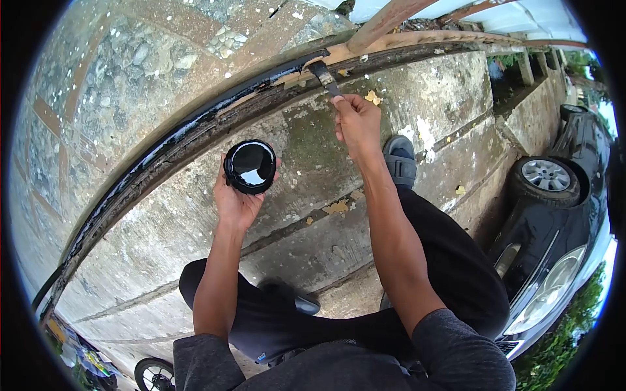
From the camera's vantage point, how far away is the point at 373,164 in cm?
28.2

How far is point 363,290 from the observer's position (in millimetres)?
769

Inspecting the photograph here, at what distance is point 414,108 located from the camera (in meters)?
0.503

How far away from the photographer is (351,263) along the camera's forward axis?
669mm

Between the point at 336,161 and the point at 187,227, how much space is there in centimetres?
44.1

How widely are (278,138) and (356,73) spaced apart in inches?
11.79

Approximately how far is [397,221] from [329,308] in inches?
26.32

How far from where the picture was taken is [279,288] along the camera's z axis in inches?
23.17

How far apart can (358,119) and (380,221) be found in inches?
6.23

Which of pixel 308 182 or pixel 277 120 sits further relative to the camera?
pixel 308 182

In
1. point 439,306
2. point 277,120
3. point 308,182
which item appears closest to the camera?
point 439,306

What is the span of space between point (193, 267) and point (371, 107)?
48.0cm

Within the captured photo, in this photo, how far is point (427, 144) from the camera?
57.0 cm

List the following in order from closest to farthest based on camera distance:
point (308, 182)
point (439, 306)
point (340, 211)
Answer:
1. point (439, 306)
2. point (308, 182)
3. point (340, 211)

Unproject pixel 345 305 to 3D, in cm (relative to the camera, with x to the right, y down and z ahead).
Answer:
(12.9, 52.0, 77.6)

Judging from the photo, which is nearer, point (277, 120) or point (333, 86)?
point (333, 86)

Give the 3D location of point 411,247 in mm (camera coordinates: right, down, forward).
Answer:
(141, 87, 266)

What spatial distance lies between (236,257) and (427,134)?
2.029 ft

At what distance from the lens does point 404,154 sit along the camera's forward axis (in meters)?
0.513

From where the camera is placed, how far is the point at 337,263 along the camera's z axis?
2.146 feet

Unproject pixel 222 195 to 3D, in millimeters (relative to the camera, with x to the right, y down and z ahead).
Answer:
(-149, 11, 295)

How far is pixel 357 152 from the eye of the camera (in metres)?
0.293
